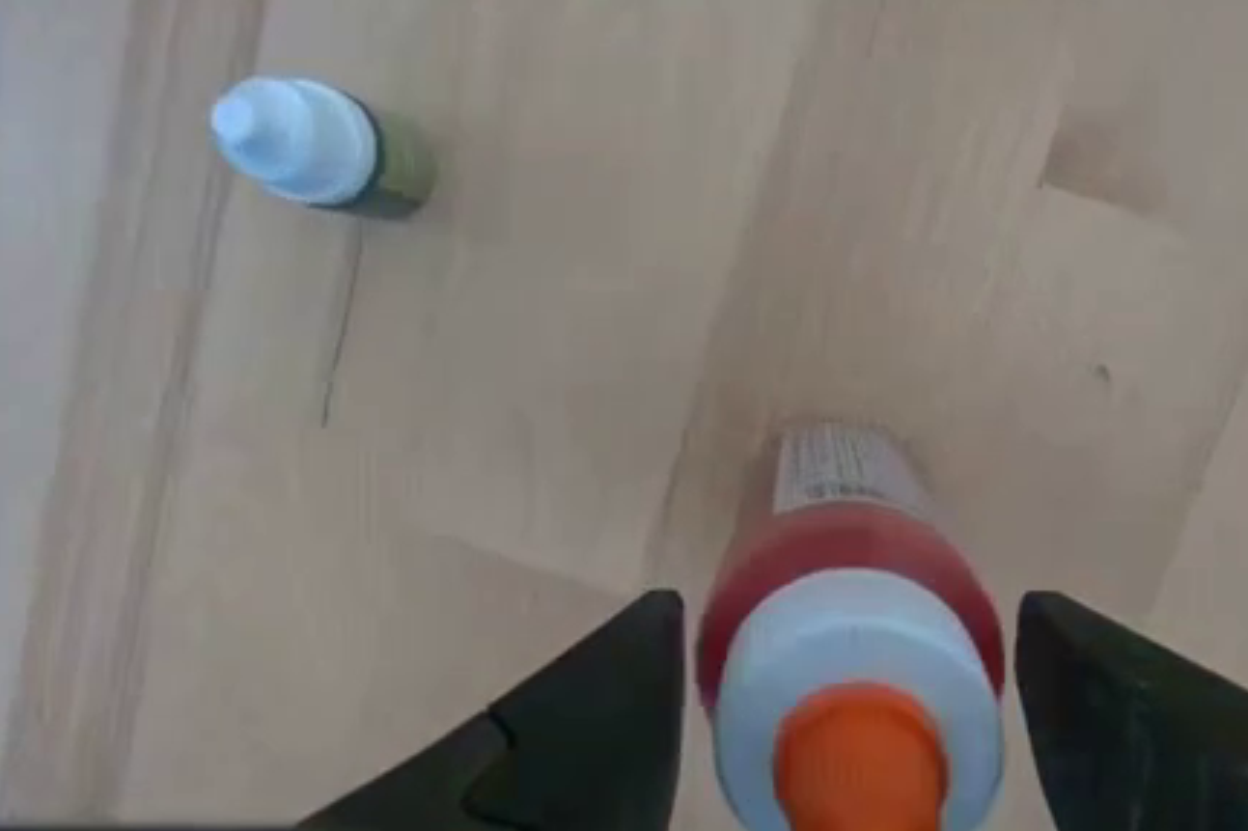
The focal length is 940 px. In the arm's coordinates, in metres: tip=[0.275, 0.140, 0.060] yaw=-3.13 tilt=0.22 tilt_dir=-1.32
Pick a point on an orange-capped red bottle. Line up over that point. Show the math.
Orange-capped red bottle: pixel (855, 687)
Spot straight below the gripper: (837, 641)
Offset right in the picture ≈ 0.000 m
Offset up in the picture ≈ 0.005 m (measured parallel to the ground, though from here the point appears below the landing spot)
Picture right, in the arm's axes = (cos(yaw), sin(yaw)) = (cos(-3.13), sin(-3.13)) = (-1.000, -0.012)
Picture up, in the arm's axes = (-sin(yaw), cos(yaw)) = (0.012, -1.000)
Move = offset right × picture right + offset up × picture up = 0.000 × (-1.000, -0.012) + 0.005 × (0.012, -1.000) = (0.000, -0.005) m
Target = tip + move = (0.275, 0.140) + (0.000, -0.005) = (0.275, 0.135) m
Distance to move = √(0.000² + (-0.005)²) = 0.005 m
Lined up before the move (within 0.02 m)? 0.005 < 0.02, so yes
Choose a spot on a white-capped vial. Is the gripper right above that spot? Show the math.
White-capped vial: pixel (319, 143)
Spot straight below the gripper: (837, 641)
Offset right in the picture ≈ -0.074 m
Offset up in the picture ≈ 0.063 m
Picture right, in the arm's axes = (cos(yaw), sin(yaw)) = (cos(-3.13), sin(-3.13)) = (-1.000, -0.012)
Picture up, in the arm's axes = (-sin(yaw), cos(yaw)) = (0.012, -1.000)
Move = offset right × picture right + offset up × picture up = -0.074 × (-1.000, -0.012) + 0.063 × (0.012, -1.000) = (0.075, -0.062) m
Target = tip + move = (0.275, 0.140) + (0.075, -0.062) = (0.350, 0.078) m
Distance to move = √(0.075² + (-0.062)²) = 0.097 m
Lined up (within 0.02 m)? 0.097 ≥ 0.02, so no
